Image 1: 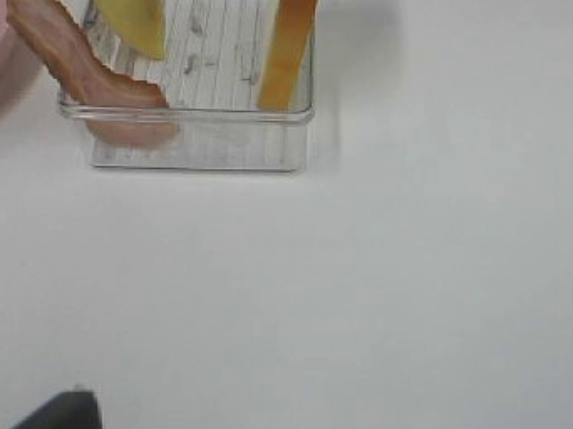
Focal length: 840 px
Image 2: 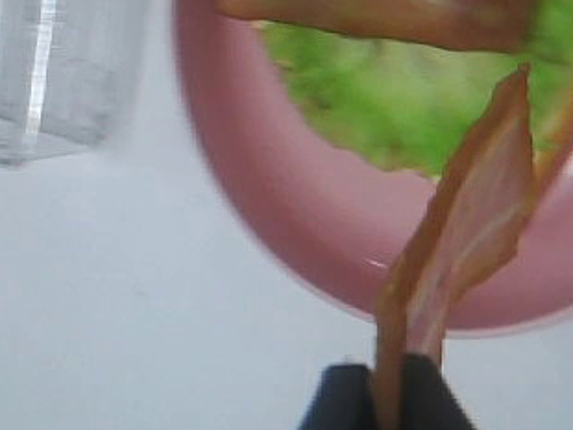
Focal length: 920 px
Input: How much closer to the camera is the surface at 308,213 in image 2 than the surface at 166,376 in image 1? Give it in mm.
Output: 53 mm.
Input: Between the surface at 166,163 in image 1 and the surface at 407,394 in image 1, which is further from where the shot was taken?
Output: The surface at 166,163 in image 1.
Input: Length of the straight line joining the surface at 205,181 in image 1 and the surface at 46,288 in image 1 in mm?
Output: 101 mm.
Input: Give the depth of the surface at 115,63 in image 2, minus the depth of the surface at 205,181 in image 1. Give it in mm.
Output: -71 mm.
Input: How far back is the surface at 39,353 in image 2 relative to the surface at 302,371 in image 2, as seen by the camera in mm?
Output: 78 mm.
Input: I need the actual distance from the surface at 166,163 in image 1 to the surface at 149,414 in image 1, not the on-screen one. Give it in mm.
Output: 149 mm.
